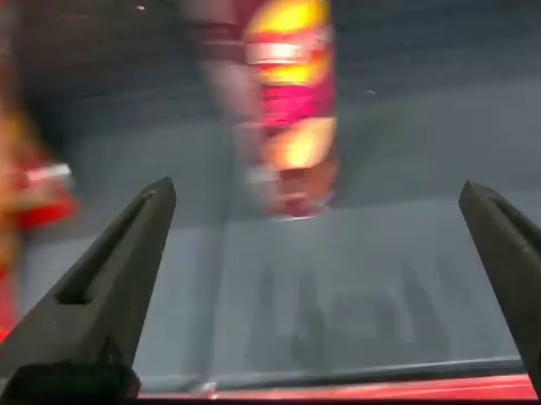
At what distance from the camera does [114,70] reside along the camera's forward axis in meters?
0.403

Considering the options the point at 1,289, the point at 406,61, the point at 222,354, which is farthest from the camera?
the point at 406,61

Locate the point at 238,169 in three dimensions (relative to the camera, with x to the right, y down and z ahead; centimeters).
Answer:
(-3.3, -3.4, 38.5)

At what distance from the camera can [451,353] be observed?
0.768ft

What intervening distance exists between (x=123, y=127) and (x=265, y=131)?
0.270 m

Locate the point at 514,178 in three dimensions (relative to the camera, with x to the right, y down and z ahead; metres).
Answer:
(0.218, -0.022, 0.317)

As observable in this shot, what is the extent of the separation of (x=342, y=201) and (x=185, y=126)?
0.220 meters

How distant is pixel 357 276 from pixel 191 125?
10.77 inches

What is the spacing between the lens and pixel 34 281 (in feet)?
1.115

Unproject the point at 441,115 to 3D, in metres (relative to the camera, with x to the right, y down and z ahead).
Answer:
(0.183, -0.094, 0.387)

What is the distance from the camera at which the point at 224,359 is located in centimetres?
26.1

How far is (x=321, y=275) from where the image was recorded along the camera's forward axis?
29.1 cm

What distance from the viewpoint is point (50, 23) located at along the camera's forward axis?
14.58 inches

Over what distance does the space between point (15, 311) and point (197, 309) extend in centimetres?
16.0

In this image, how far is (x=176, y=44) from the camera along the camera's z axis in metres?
0.378

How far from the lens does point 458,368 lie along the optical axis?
0.229 meters

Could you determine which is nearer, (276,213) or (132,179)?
(276,213)

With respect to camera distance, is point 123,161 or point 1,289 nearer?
point 1,289

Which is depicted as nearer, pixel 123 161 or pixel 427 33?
pixel 427 33

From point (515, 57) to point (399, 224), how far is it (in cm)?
23.7

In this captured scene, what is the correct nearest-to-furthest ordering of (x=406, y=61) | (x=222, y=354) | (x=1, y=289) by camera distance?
1. (x=222, y=354)
2. (x=1, y=289)
3. (x=406, y=61)

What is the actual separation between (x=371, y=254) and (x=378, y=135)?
0.483ft

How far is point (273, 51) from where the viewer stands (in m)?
0.207
